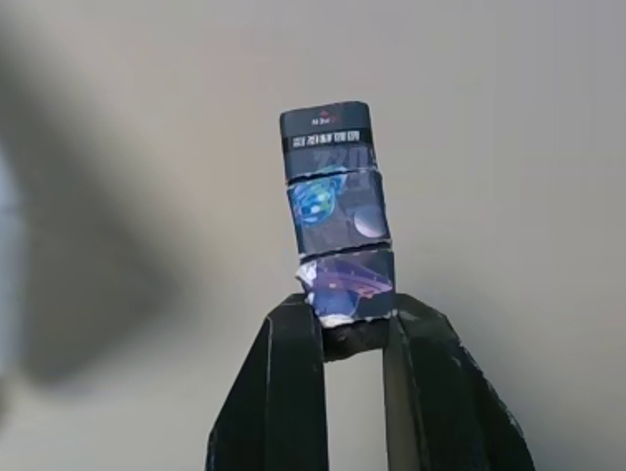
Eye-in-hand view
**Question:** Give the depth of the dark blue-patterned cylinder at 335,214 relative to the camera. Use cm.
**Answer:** 11.9 cm.

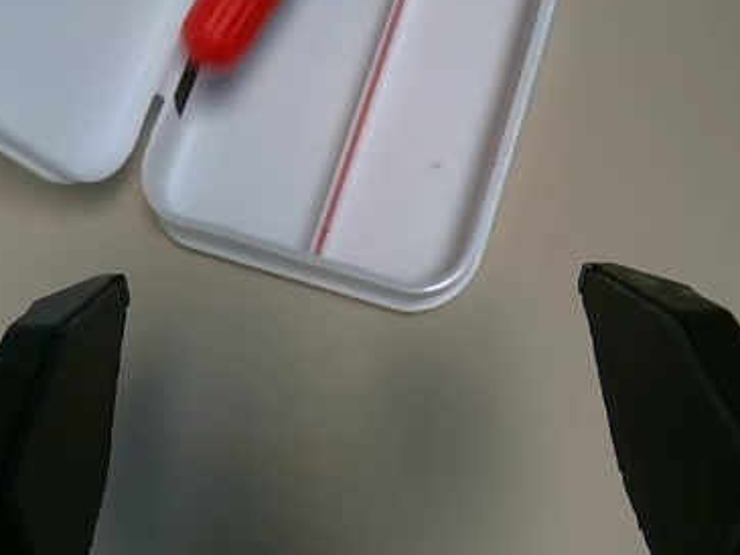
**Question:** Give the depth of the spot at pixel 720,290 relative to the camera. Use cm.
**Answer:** 20.7 cm.

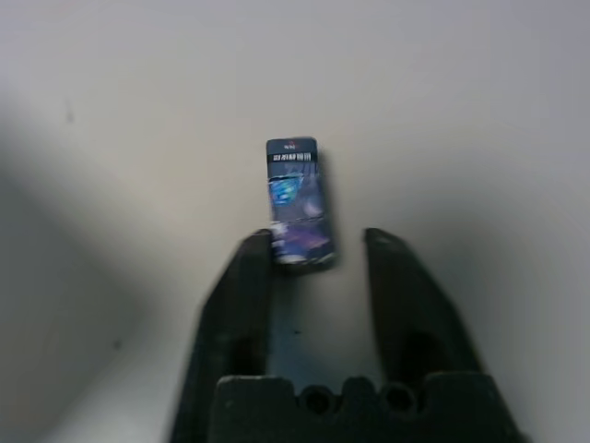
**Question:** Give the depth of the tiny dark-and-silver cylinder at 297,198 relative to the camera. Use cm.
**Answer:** 10.2 cm.

